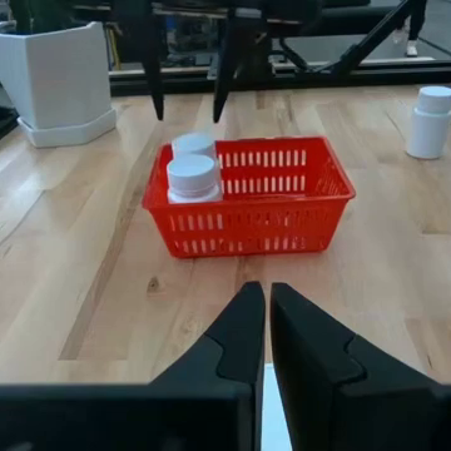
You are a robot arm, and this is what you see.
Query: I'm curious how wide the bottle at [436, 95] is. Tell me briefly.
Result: A grasp on the bottle at [436, 95] requires a jaw opening of about 3.9 cm.
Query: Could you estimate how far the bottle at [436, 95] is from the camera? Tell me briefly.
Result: Seen from the camera, the bottle at [436, 95] lies at a depth of 42.2 cm.
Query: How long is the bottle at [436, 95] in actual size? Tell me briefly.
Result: Along its longest axis, the bottle at [436, 95] measures 7.7 cm.
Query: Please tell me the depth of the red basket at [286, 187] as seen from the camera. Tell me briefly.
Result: The camera is separated from the red basket at [286, 187] by 39.2 cm.
